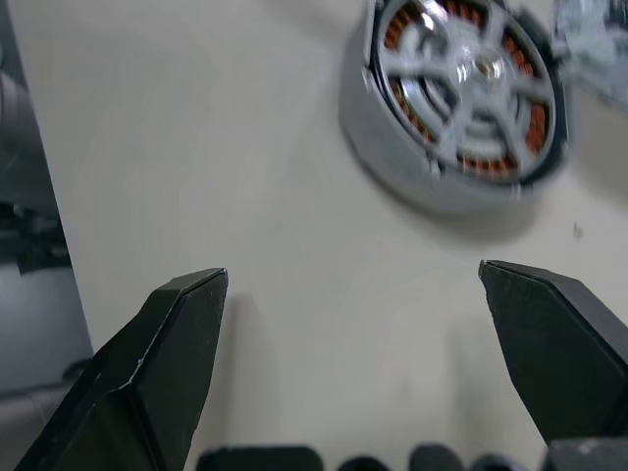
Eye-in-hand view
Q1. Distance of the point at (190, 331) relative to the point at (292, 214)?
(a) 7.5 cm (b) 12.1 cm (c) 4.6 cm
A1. (a) 7.5 cm

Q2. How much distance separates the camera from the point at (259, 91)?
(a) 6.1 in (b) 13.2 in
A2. (a) 6.1 in

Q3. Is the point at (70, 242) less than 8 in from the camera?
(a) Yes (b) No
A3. (a) Yes

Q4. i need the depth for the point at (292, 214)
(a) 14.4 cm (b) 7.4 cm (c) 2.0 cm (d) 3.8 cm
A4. (a) 14.4 cm

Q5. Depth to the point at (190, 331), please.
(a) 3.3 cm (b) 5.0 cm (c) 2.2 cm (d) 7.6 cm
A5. (d) 7.6 cm

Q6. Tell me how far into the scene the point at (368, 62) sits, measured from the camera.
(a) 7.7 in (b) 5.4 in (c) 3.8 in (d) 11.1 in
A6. (b) 5.4 in

